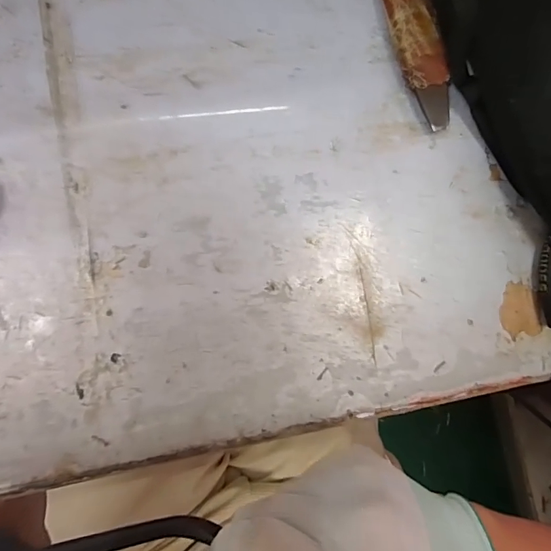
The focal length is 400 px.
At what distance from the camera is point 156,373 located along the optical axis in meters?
0.28

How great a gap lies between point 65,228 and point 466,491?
1.15m

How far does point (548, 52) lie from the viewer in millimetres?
239

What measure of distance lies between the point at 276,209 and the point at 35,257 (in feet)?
0.51

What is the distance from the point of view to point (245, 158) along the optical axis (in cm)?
27.7

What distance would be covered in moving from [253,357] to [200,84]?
191 millimetres

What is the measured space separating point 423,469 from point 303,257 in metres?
1.08

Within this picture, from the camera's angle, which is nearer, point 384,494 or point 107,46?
point 384,494

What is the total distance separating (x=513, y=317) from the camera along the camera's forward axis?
0.29m

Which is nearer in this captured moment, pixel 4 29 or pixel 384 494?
pixel 384 494

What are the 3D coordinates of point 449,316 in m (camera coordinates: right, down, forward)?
(0.131, 0.029, 0.289)

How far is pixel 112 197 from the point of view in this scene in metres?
0.27

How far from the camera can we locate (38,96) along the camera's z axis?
264mm

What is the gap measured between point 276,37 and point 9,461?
12.83 inches

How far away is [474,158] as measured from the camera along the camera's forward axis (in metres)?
0.29

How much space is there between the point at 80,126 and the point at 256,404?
218mm

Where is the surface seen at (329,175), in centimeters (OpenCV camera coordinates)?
(4.1, -7.3, 28.0)

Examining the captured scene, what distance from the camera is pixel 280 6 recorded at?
27.1cm

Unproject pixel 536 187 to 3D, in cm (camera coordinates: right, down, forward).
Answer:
(18.6, -6.3, 26.2)

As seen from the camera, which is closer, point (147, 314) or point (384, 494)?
point (384, 494)

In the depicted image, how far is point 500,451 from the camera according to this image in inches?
39.95
